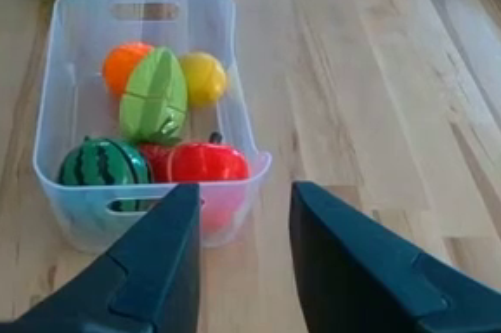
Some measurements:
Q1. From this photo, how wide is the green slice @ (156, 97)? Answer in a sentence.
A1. The width of the green slice @ (156, 97) is 42 millimeters.

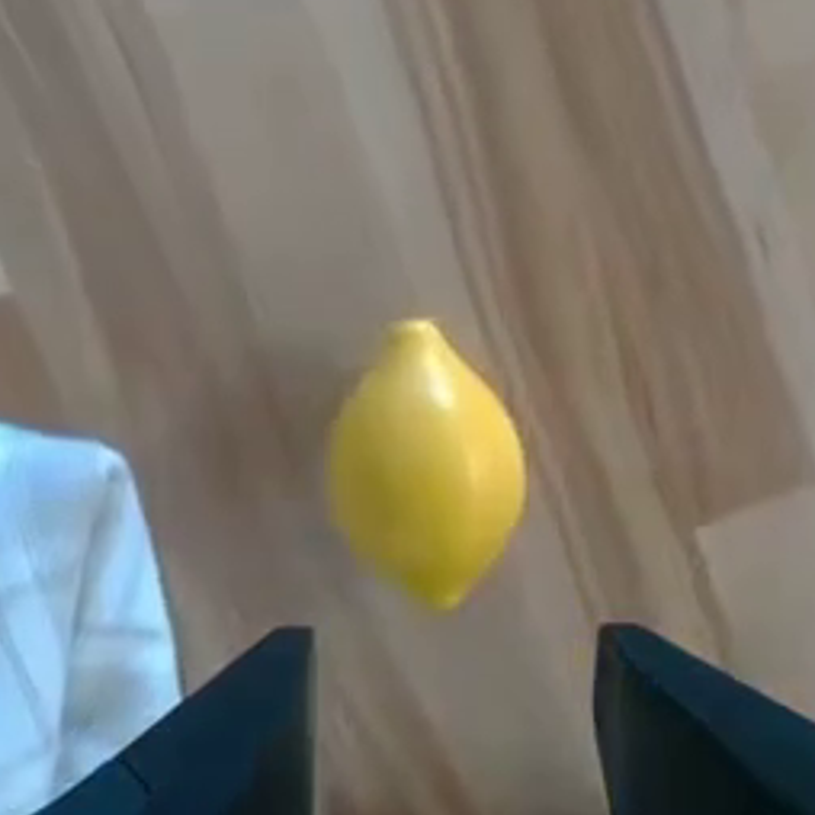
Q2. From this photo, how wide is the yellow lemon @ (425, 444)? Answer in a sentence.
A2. The width of the yellow lemon @ (425, 444) is 45 millimeters.

